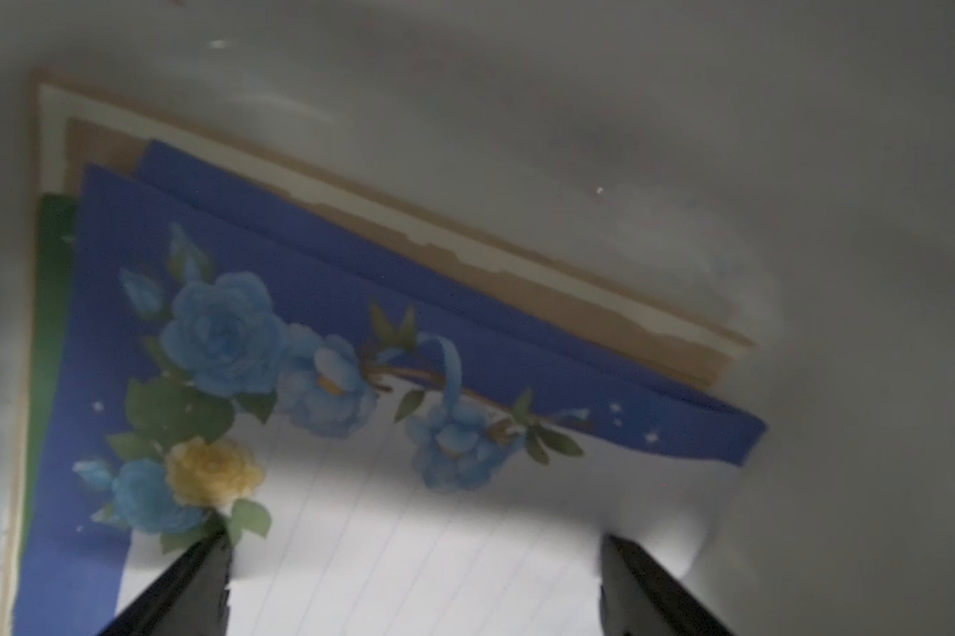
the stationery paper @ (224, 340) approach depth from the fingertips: 0.5 inches
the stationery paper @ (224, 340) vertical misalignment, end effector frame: up by 1.7 inches
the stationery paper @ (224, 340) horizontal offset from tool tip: left by 1.5 inches
